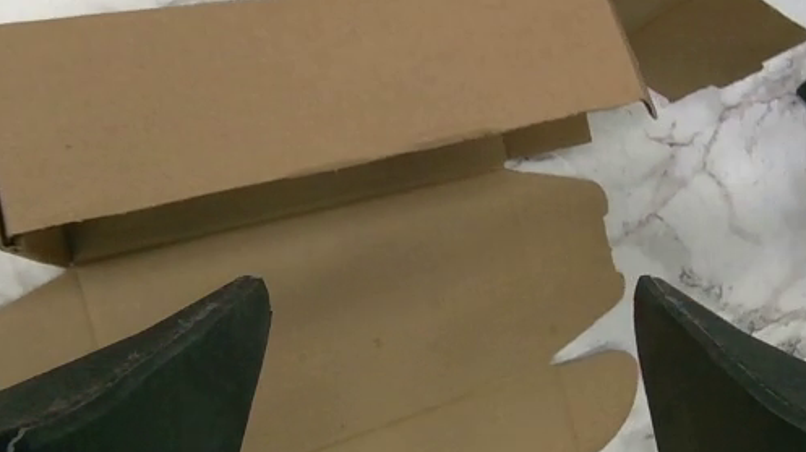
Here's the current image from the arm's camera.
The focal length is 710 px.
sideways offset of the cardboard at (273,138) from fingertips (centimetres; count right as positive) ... -4.6
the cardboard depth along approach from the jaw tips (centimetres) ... 4.6
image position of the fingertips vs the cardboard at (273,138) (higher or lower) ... lower
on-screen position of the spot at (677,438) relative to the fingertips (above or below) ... below
